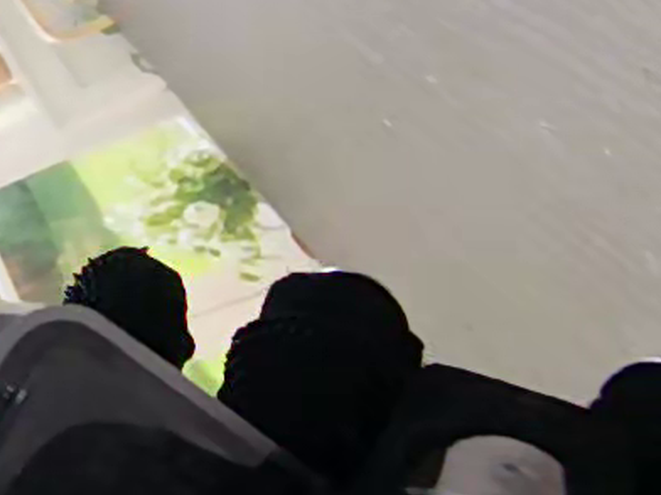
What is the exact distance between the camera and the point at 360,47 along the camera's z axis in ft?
1.23

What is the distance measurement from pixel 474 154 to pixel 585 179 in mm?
62

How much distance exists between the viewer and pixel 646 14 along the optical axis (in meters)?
0.22

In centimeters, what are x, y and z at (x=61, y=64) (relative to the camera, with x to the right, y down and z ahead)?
(-26.2, -17.9, 87.3)

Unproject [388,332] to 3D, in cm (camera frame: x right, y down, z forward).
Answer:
(0.6, 1.0, 11.6)

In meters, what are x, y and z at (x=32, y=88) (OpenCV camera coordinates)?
(-0.286, -0.155, 0.857)

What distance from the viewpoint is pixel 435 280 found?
450mm

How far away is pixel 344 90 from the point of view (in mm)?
419

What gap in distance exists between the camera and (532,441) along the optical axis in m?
0.09

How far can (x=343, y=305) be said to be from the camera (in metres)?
0.12

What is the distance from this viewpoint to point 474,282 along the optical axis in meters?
0.41

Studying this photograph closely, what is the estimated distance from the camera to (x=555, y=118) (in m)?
0.28

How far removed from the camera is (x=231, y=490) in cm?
7.9

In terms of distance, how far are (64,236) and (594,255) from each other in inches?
19.31

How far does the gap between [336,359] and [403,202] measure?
324 millimetres
